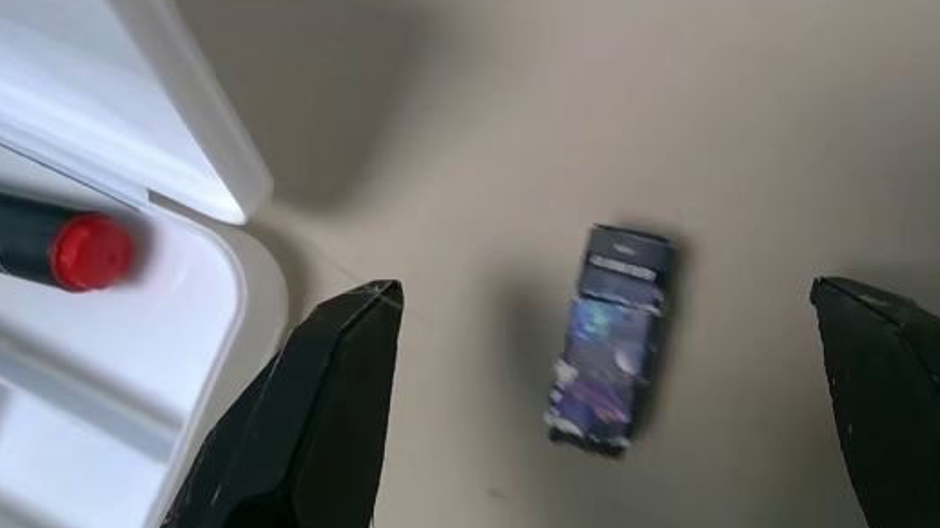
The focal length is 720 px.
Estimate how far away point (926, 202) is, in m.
0.141
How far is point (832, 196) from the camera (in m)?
0.145
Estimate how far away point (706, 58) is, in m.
0.152
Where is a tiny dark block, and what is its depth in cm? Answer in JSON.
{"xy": [614, 340], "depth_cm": 13.5}
